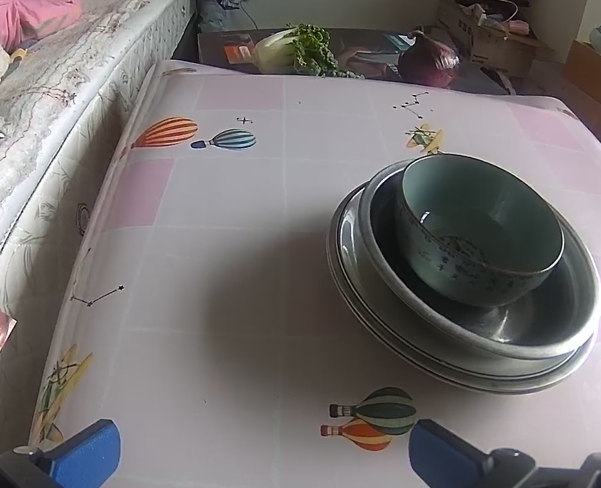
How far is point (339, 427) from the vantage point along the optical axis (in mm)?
235

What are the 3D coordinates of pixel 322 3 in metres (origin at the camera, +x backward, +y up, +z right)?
(-1.760, 1.054, 0.113)

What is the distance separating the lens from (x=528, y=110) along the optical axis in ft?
1.910

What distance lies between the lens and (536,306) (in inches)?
11.07

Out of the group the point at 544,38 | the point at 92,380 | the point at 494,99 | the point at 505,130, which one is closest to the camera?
the point at 92,380

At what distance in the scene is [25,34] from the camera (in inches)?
23.88

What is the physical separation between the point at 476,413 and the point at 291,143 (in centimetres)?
30.6

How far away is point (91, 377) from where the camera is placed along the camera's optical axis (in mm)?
244

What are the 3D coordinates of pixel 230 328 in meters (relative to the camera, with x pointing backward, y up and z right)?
(-0.278, -0.053, -0.044)

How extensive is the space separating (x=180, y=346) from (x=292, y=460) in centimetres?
10.0

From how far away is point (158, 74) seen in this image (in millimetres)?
617

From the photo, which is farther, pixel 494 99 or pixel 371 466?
pixel 494 99

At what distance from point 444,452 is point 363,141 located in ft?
1.269

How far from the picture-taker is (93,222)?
14.60 inches

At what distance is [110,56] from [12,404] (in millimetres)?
511

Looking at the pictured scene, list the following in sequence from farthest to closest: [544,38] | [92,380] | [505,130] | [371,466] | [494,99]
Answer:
[544,38] > [494,99] > [505,130] > [92,380] > [371,466]

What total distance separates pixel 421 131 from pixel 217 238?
279 millimetres

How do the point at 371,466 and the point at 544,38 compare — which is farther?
the point at 544,38

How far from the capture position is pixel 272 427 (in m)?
0.232

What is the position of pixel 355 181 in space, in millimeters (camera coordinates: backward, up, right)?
(-403, 57, 50)

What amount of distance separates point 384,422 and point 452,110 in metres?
0.428

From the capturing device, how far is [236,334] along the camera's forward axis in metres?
0.275

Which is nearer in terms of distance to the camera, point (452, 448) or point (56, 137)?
point (452, 448)
